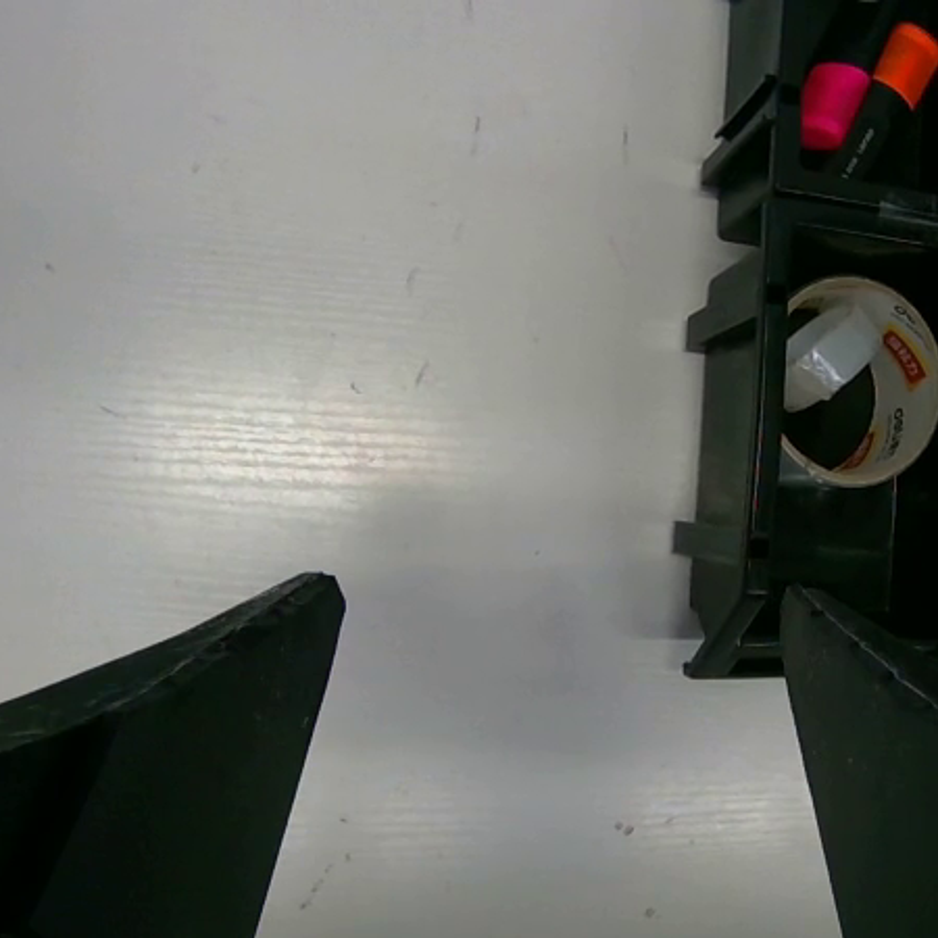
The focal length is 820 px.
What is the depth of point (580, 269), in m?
0.349
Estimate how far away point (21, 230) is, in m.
0.299
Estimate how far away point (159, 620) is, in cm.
31.1
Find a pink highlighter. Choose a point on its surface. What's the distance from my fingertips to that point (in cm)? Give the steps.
Where the fingertips would meet: at (554, 599), depth ≈ 14.9 cm
Pink highlighter: at (834, 88), depth ≈ 35.2 cm
Forward = object depth - fingertip depth = 35.2 - 14.9 = 20.3 cm
Right of the fingertips ≈ 11.3 cm
Down from the fingertips ≈ -19.9 cm
Straight-line distance = √(forward² + right² + down²) = √(20.3² + 11.3² + (-19.9)²) = 30.6 cm
